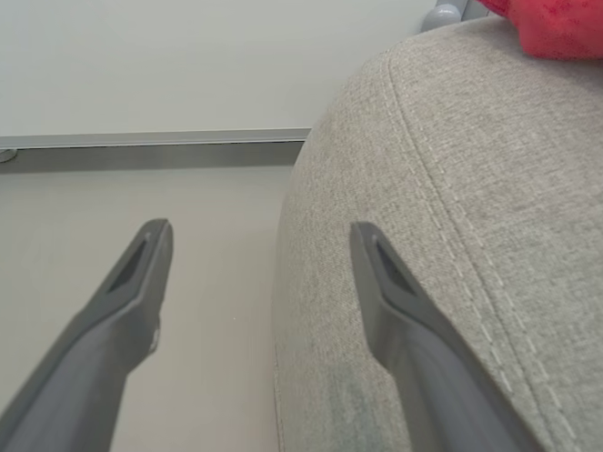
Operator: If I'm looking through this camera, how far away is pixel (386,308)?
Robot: 3 inches
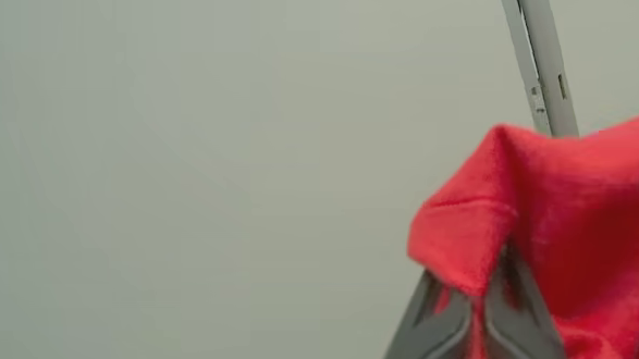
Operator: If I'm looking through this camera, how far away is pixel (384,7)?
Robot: 23 inches
